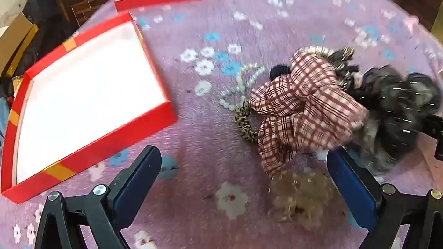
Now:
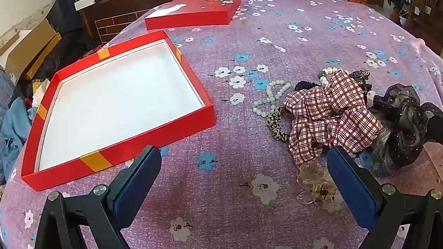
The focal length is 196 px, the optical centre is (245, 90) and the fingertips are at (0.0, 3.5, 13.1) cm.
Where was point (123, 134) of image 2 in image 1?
[86, 137]
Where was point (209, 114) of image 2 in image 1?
[168, 111]
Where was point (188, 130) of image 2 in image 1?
[147, 130]
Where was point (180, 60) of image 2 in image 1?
[143, 46]
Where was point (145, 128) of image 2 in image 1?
[107, 130]
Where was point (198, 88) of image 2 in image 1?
[159, 78]
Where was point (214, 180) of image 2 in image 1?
[176, 191]
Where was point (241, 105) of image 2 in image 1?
[207, 96]
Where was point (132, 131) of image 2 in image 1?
[96, 135]
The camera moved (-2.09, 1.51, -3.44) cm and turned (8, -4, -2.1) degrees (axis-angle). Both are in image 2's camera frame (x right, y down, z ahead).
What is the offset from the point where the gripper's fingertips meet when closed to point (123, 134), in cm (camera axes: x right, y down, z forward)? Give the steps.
Match in image 1: (86, 137)
Lens distortion: too large to triangulate
Depth: about 18.6 cm
Right of the camera: about -13.6 cm
Down from the camera: about 4.9 cm
From the fingertips = (right, down, depth) - fingertips = (-13.6, 4.9, 18.6) - (0.0, 3.5, 13.1) = (-13.6, 1.4, 5.5) cm
Between the fingers? no
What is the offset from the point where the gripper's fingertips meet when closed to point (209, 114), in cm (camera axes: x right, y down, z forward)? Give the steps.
Match in image 1: (168, 111)
Lens distortion: too large to triangulate
Depth: about 19.5 cm
Right of the camera = (x - centre x) * depth / focal length = (209 - 245) * 19.5 / 196 = -3.6 cm
Down from the camera = (y - centre y) * depth / focal length = (114 - 90) * 19.5 / 196 = 2.4 cm
From the fingertips = (right, down, depth) - fingertips = (-3.6, 2.4, 19.5) - (0.0, 3.5, 13.1) = (-3.6, -1.1, 6.4) cm
Between the fingers? no
